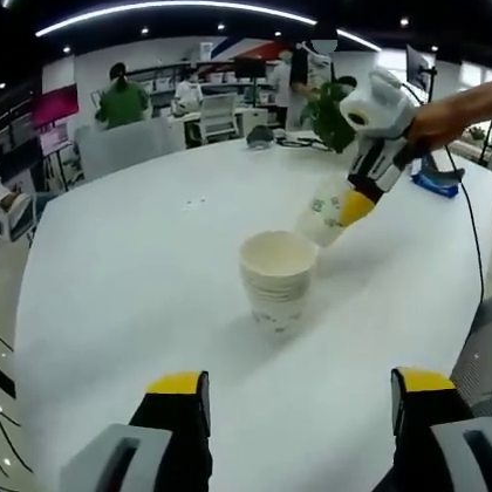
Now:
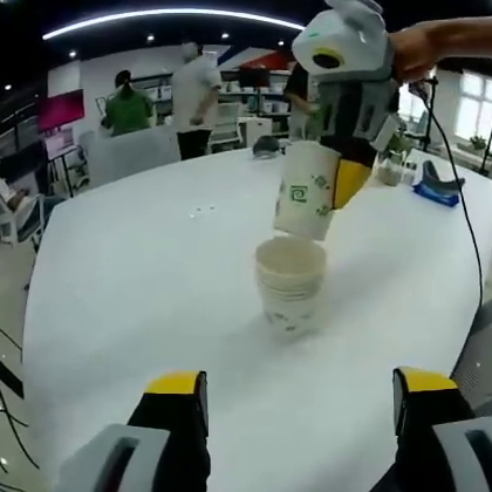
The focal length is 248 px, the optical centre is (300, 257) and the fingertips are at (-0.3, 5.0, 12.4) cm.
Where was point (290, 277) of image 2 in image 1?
[277, 276]
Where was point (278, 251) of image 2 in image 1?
[264, 247]
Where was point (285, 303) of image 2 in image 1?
[272, 304]
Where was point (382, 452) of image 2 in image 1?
[381, 449]
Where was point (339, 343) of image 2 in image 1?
[331, 342]
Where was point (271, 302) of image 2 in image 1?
[258, 303]
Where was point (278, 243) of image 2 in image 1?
[264, 238]
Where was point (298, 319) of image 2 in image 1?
[287, 320]
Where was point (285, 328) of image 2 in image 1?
[274, 329]
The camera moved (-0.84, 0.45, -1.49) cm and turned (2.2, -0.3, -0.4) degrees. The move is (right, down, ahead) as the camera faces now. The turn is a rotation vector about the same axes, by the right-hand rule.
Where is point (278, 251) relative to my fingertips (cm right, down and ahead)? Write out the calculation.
In image 1: (264, 247)
Lens distortion: too large to triangulate
Depth: about 28.4 cm
Right of the camera = (x - centre x) * depth / focal length = (278 - 300) * 28.4 / 248 = -2.5 cm
Down from the camera = (y - centre y) * depth / focal length = (251 - 257) * 28.4 / 248 = -0.7 cm
From the fingertips = (right, down, depth) - fingertips = (-2.5, -0.7, 28.4) - (-0.3, 5.0, 12.4) = (-2.2, -5.7, 16.0) cm
Would the fingertips close on that exact spot? no
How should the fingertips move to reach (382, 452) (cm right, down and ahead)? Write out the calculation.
In image 1: (381, 449)
Lens distortion: too large to triangulate
Depth: about 18.4 cm
Right of the camera: about 8.4 cm
Down from the camera: about 20.1 cm
From the fingertips = (right, down, depth) - fingertips = (8.4, 20.1, 18.4) - (-0.3, 5.0, 12.4) = (8.7, 15.1, 6.0) cm
Would the fingertips close on that exact spot? no
